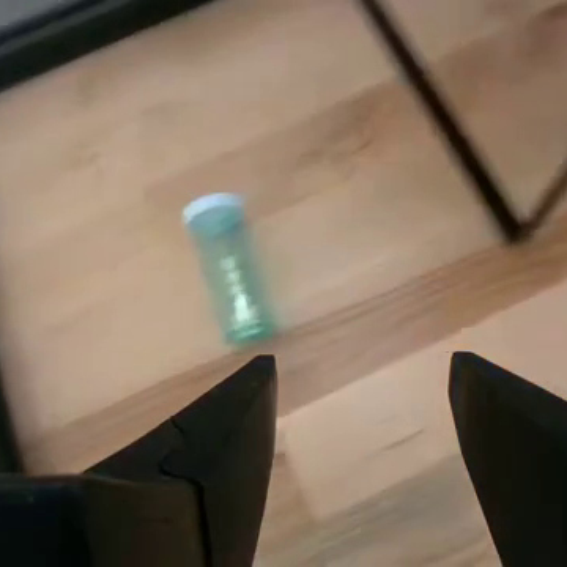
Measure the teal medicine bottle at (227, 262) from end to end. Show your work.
True span ≈ 7.3 cm
Opposite edges: (209, 196), (249, 342)
Span in pixels = √((249 − 209)² + (342 − 196)²) = 151 px
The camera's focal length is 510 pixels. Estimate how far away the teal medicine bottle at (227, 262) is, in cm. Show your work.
Distance from the camera = focal length × true span / span in pixels = 510 × 7.3 / 151 = 24.7 cm
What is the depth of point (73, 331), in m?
0.23
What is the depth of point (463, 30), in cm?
27.4
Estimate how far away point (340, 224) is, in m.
0.24
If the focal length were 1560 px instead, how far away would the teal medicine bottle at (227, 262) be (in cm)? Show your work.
Distance from the camera = focal length × true span / span in pixels = 1560 × 7.3 / 151 = 75.4 cm
